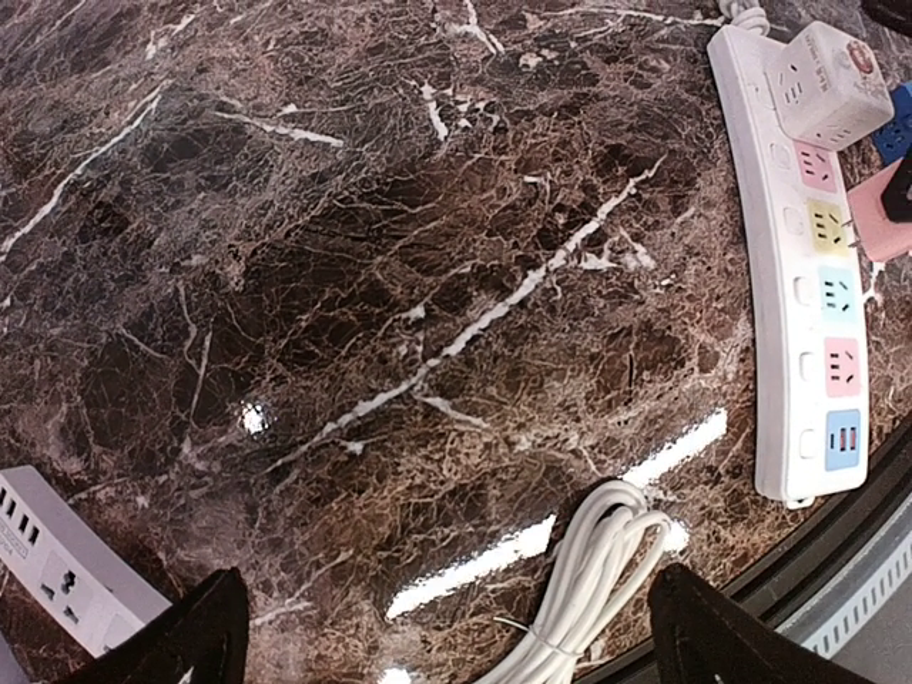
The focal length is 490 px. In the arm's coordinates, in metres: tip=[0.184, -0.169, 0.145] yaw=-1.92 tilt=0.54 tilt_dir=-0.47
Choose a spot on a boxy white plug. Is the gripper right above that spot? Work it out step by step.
Boxy white plug: pixel (831, 96)
Spot straight below the gripper: (432, 490)
Offset right in the image ≈ 0.213 m
Offset up in the image ≈ 0.192 m
Image right, in the arm's axes = (cos(yaw), sin(yaw)) = (cos(-1.92), sin(-1.92)) = (-0.342, -0.940)
Image up, in the arm's axes = (-sin(yaw), cos(yaw)) = (0.940, -0.342)
Move = offset right · image right + offset up · image up = 0.213 · (-0.342, -0.940) + 0.192 · (0.940, -0.342) = (0.108, -0.266) m
Goal = tip + move = (0.184, -0.169) + (0.108, -0.266) = (0.292, -0.435) m
Distance to move = √(0.108² + (-0.266)²) = 0.287 m
Lined up (within 0.02 m)? 0.287 ≥ 0.02, so no
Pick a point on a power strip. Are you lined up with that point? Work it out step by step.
Power strip: pixel (808, 317)
Spot straight below the gripper: (432, 490)
Offset right in the image ≈ 0.207 m
Offset up in the image ≈ 0.080 m
Image right, in the arm's axes = (cos(yaw), sin(yaw)) = (cos(-1.92), sin(-1.92)) = (-0.342, -0.940)
Image up, in the arm's axes = (-sin(yaw), cos(yaw)) = (0.940, -0.342)
Move = offset right · image right + offset up · image up = 0.207 · (-0.342, -0.940) + 0.080 · (0.940, -0.342) = (0.004, -0.222) m
Goal = tip + move = (0.184, -0.169) + (0.004, -0.222) = (0.188, -0.391) m
Distance to move = √(0.004² + (-0.222)²) = 0.222 m
Lined up (within 0.02 m)? 0.222 ≥ 0.02, so no
